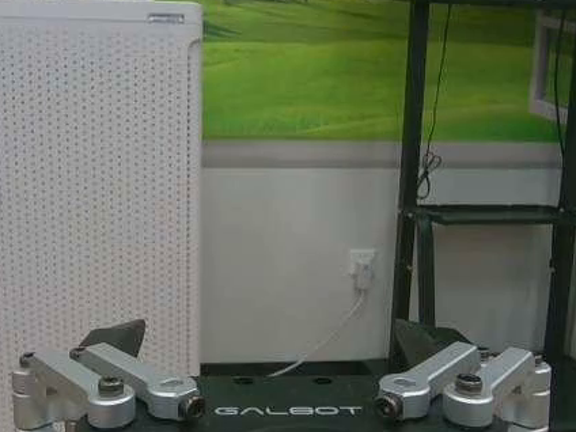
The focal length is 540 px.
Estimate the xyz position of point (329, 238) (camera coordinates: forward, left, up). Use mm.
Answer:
(1701, -127, -71)

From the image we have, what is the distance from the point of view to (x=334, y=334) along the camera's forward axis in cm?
176.2

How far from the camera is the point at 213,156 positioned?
1.583 m

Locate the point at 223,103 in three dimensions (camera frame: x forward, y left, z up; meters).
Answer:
(1.575, 0.193, 0.332)

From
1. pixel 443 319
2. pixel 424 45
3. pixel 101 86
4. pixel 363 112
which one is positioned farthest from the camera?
pixel 443 319

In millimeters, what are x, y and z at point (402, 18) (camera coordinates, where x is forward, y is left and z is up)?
(1619, -341, 591)

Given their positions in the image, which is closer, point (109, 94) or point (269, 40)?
point (109, 94)

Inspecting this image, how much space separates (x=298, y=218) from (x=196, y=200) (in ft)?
2.135

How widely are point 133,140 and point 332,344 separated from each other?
1.020m

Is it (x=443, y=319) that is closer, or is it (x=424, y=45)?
(x=424, y=45)

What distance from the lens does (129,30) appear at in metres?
1.011

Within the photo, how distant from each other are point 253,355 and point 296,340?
148mm

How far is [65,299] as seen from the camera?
1.080m

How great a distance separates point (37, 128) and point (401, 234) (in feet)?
3.367

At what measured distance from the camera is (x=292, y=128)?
162.2 centimetres

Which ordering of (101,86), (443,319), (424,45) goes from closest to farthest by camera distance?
(101,86) < (424,45) < (443,319)

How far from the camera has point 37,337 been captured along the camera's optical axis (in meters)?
1.082

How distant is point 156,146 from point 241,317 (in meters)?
0.800

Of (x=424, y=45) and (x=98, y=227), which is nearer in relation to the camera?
(x=98, y=227)

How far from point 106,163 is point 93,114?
0.100 metres

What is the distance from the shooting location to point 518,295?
72.41 inches

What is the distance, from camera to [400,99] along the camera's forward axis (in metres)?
1.661

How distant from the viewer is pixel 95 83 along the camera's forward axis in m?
1.017
